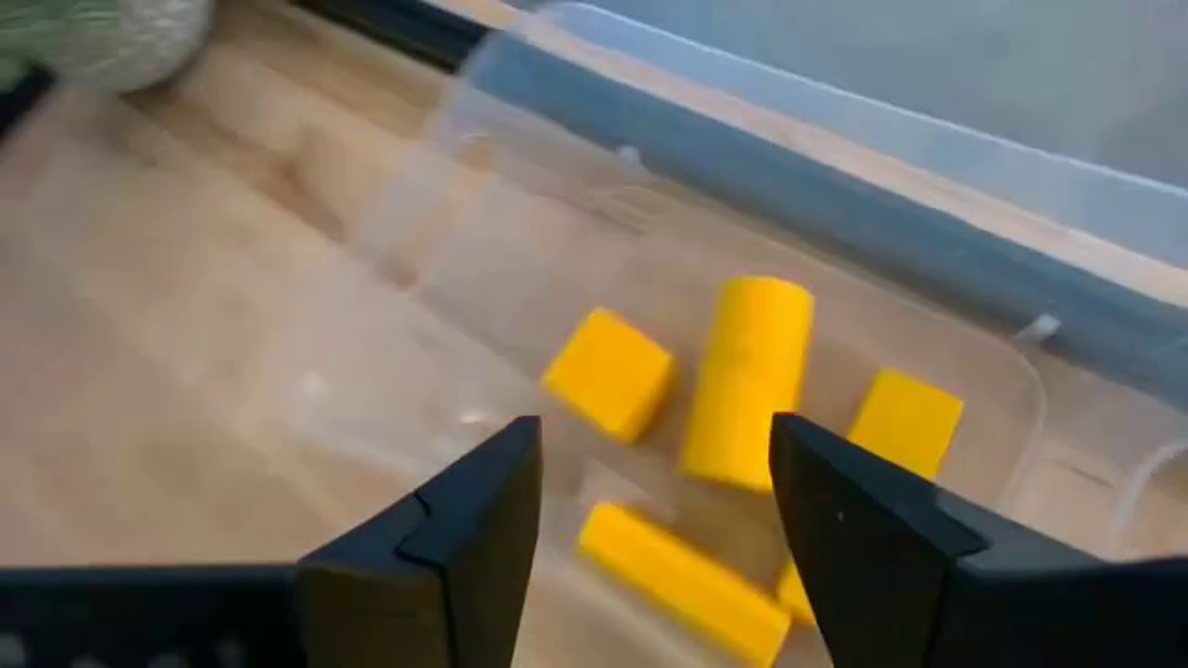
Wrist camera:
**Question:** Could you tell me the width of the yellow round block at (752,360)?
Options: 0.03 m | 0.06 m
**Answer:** 0.03 m

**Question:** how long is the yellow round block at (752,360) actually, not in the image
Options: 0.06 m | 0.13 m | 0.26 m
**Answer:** 0.06 m

